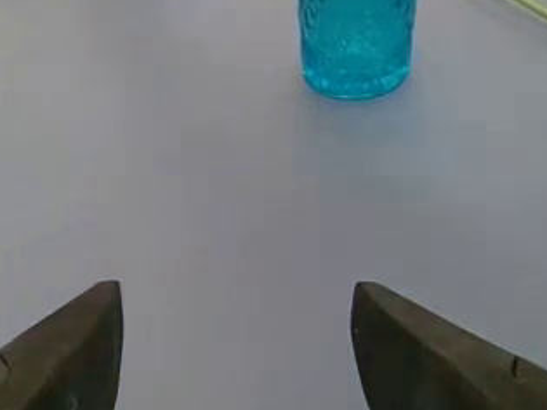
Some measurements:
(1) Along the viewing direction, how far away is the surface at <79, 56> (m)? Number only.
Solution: 0.404
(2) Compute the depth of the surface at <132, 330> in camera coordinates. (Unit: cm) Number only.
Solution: 24.8
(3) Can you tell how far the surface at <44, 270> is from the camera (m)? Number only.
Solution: 0.274
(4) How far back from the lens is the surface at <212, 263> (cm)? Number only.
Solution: 26.9
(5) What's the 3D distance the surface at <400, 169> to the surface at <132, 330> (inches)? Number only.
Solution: 6.1
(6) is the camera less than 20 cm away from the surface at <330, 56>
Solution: No
